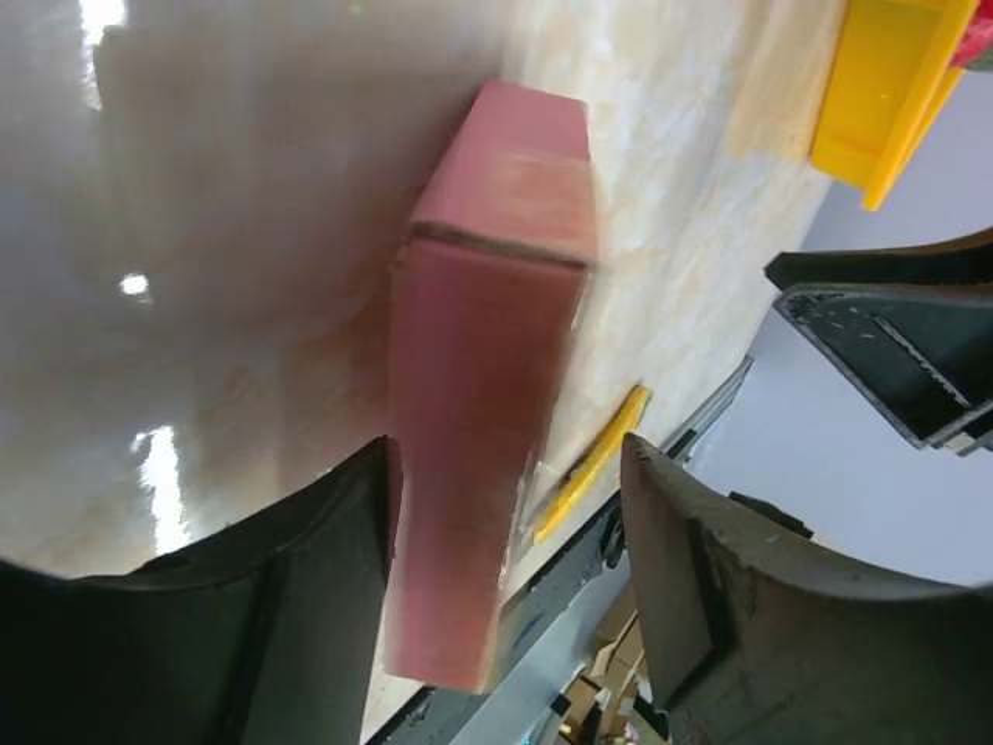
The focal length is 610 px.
How long is a straight line from the fingertips to the box seen at (494, 264) in cm? About 6.9 cm.
